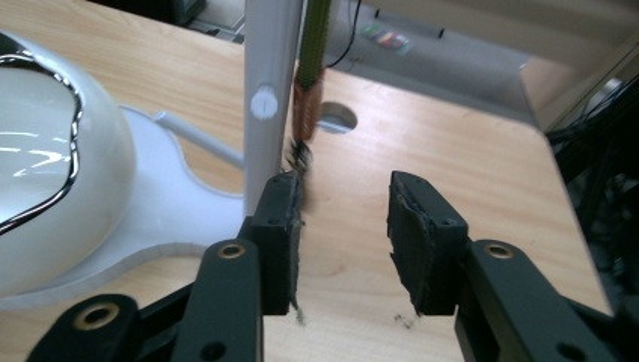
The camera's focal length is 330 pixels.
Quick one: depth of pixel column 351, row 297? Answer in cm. Roughly 22.6 centimetres.
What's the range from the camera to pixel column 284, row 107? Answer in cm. That's 14.1 centimetres.
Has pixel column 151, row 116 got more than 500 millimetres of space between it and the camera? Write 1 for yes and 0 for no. 0
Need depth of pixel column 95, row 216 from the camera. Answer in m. Estimated at 0.159 metres.
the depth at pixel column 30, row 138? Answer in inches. Depth: 7.8 inches.
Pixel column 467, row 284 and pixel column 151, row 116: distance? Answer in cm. My estimate is 28.2 centimetres.
